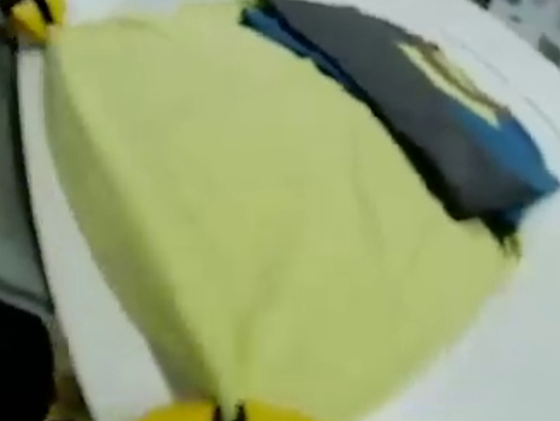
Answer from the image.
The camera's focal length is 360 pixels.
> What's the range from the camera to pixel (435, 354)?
~144 millimetres.
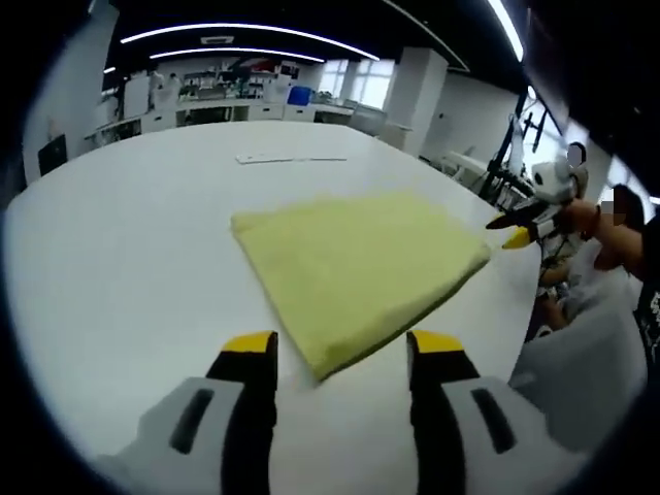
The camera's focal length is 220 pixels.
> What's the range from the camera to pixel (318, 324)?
~181 millimetres.
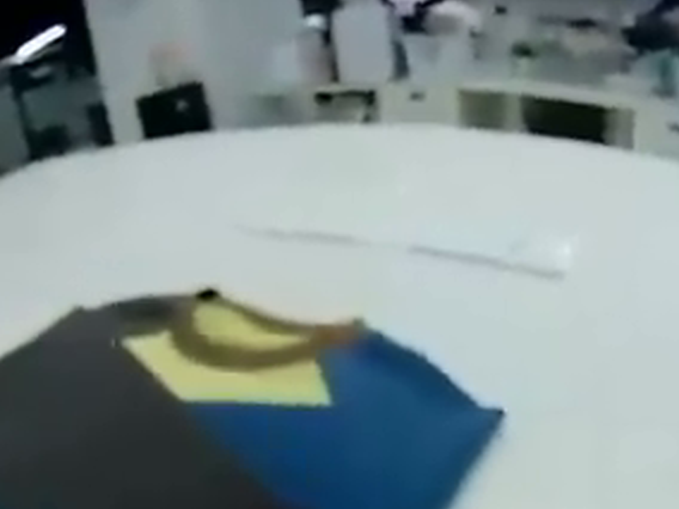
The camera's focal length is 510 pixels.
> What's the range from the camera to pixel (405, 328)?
~305 millimetres.
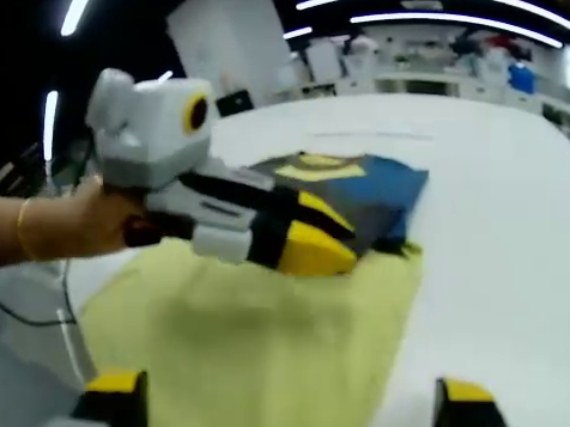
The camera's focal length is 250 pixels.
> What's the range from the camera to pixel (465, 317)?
~127 millimetres.
